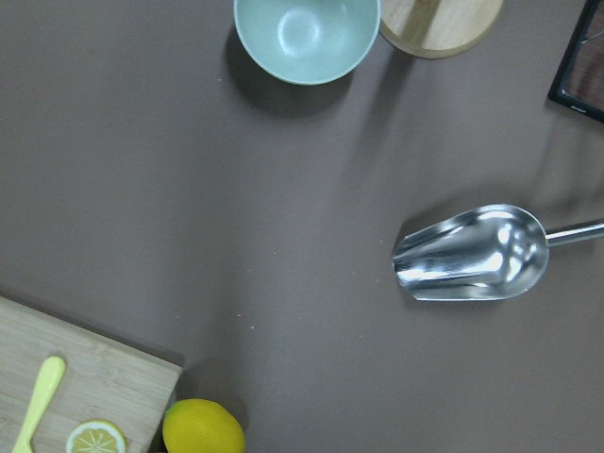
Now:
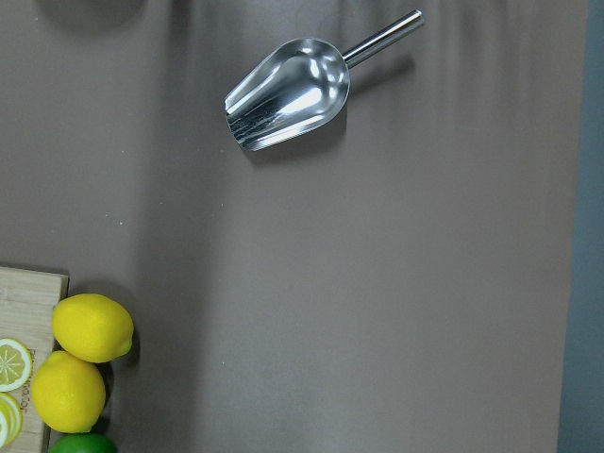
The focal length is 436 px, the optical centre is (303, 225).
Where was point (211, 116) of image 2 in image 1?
[376, 243]
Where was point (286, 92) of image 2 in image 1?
[465, 248]
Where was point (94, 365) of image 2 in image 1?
out of view
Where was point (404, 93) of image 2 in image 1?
[574, 275]
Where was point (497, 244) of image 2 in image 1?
out of view
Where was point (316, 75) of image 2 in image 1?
[504, 240]
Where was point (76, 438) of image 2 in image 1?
out of view
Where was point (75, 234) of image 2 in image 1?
[200, 326]
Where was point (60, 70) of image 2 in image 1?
[231, 146]
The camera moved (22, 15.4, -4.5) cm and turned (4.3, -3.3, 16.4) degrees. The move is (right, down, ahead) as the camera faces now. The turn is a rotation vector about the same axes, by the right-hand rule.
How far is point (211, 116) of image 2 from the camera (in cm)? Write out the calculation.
Same point in image 1: (376, 243)
Lens distortion: small
Corrected for the turn = (376, 243) rotated by (-4.3, 3.3, -16.4) degrees = (409, 251)
Parallax in x = 409 - 211 = 198 px
Pixels from centre = 409 - 303 = 106 px
Depth = (focal length * move right - pixels from centre * move ahead) / parallax = (436 * 22 - 106 * (-4.5)) / 198 = (9592 - (-477)) / 198 = 10069 / 198 = 50.9 cm
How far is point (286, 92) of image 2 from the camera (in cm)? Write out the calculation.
Same point in image 1: (465, 248)
Lens distortion: small
Corrected for the turn = (465, 248) rotated by (-4.3, 3.3, -16.4) degrees = (499, 230)
Parallax in x = 499 - 286 = 213 px
Pixels from centre = 499 - 303 = 196 px
Depth = (focal length * move right - pixels from centre * move ahead) / parallax = (436 * 22 - 196 * (-4.5)) / 213 = (9592 - (-882)) / 213 = 10474 / 213 = 49.2 cm
